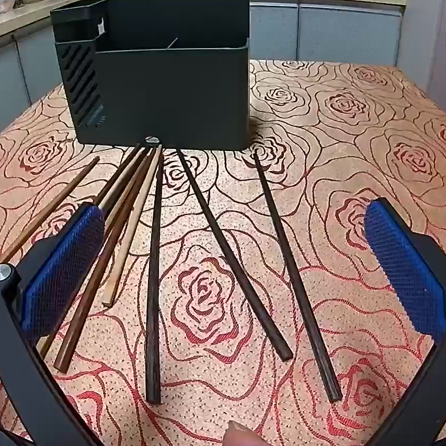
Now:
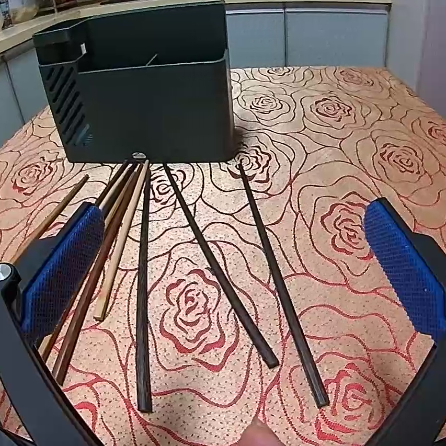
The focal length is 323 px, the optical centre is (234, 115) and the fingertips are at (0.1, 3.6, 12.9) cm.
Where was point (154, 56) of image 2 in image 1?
[174, 39]
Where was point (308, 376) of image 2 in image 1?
[322, 370]
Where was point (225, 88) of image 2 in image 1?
[245, 76]
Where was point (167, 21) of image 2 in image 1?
[189, 5]
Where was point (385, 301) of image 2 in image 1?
[395, 298]
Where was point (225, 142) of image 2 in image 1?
[241, 131]
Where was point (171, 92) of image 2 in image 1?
[191, 77]
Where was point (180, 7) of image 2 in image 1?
out of view
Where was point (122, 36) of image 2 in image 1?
[142, 18]
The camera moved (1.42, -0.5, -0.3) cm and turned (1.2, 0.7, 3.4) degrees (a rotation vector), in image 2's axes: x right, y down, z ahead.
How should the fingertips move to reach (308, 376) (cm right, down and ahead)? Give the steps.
Same point in image 1: (322, 370)
Lens distortion: too large to triangulate
Depth by eye ≈ 13.6 cm
Right of the camera ≈ 4.3 cm
Down from the camera ≈ 15.0 cm
From the fingertips = (right, down, depth) − fingertips = (4.3, 15.0, 13.6) − (0.1, 3.6, 12.9) = (4.2, 11.4, 0.7) cm
Between the fingers? no
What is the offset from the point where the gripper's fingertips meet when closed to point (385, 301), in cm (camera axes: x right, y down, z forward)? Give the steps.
Same point in image 1: (395, 298)
Lens distortion: too large to triangulate
Depth by eye ≈ 17.7 cm
Right of the camera ≈ 10.4 cm
Down from the camera ≈ 12.8 cm
From the fingertips = (right, down, depth) − fingertips = (10.4, 12.8, 17.7) − (0.1, 3.6, 12.9) = (10.3, 9.2, 4.8) cm
Between the fingers? no
